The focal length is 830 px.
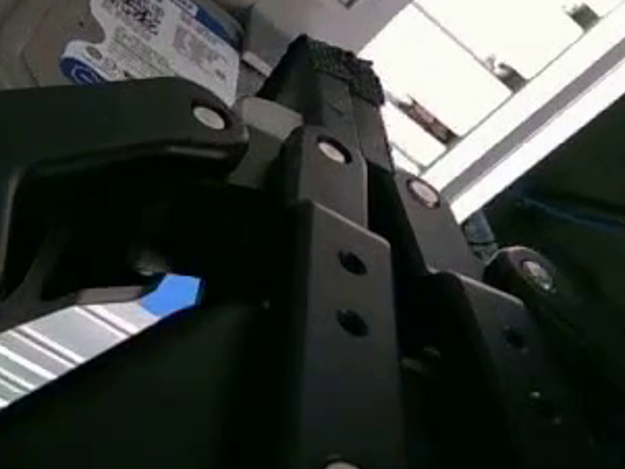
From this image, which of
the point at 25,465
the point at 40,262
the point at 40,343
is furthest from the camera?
the point at 40,343

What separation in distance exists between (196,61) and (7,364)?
0.881 feet

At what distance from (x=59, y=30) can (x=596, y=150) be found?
1231 mm

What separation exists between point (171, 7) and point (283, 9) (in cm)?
5.5

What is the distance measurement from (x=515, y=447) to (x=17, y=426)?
0.045m

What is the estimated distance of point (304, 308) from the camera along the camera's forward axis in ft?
0.271

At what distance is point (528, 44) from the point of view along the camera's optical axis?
13.84 inches

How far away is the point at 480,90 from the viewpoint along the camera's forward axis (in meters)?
0.365

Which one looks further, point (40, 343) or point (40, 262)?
point (40, 343)

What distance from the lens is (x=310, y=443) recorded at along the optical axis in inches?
2.68

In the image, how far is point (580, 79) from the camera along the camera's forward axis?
36.4 centimetres

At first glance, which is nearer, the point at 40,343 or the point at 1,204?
the point at 1,204

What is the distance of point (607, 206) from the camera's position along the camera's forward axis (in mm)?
1373

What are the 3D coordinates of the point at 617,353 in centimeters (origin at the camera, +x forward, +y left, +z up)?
(11.3, -4.0, -1.5)

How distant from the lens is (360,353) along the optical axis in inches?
3.20

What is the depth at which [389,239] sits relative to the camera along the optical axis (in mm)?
119

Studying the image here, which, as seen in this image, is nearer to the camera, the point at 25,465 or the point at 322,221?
the point at 25,465

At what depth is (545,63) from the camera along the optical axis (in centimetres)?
35.7

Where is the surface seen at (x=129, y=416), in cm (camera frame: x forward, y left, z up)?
(7.2, 1.6, -1.5)

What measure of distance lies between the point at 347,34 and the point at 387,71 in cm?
3.0

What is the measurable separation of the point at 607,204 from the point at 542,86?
107.6 centimetres

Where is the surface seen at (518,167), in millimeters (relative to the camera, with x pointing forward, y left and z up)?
(389, -96, 32)

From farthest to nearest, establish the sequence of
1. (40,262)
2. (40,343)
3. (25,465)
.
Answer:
(40,343)
(40,262)
(25,465)
